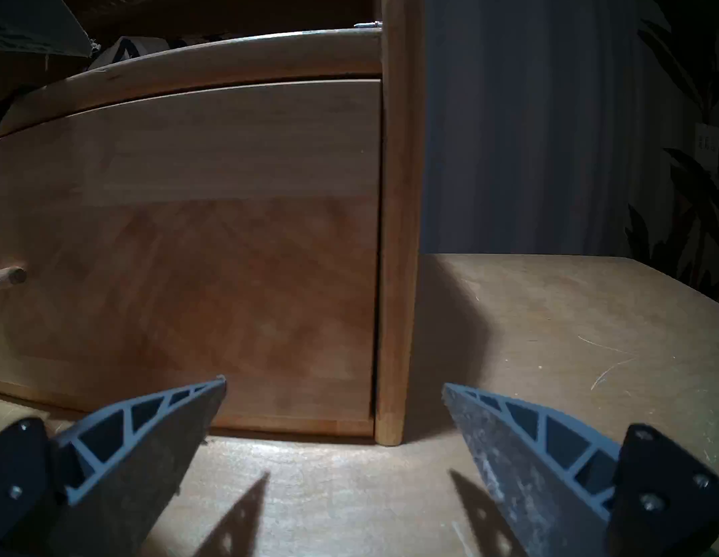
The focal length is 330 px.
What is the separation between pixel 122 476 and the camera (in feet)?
0.18

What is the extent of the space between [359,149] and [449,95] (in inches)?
36.14

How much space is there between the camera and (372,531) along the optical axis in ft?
0.36

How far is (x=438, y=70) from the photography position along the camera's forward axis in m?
0.85

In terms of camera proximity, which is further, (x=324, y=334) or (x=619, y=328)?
(x=619, y=328)

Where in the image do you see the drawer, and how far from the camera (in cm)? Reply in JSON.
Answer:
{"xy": [189, 242], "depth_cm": 11.8}

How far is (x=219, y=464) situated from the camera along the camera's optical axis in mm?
136

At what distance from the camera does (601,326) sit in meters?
0.27

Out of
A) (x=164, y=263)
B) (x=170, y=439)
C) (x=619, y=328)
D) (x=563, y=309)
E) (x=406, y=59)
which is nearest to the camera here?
(x=170, y=439)

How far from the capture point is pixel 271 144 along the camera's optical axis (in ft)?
0.35

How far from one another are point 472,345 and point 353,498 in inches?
6.02

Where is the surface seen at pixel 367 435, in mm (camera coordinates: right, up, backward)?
(5, -76, -153)

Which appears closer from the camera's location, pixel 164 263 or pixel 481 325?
pixel 164 263

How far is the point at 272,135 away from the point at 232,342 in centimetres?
8.4

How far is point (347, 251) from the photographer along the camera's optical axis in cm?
11.9

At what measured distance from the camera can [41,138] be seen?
0.10 m

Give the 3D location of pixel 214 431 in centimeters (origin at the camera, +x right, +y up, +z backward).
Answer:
(-7.4, -7.9, -15.4)

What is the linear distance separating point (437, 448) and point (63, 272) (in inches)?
7.58
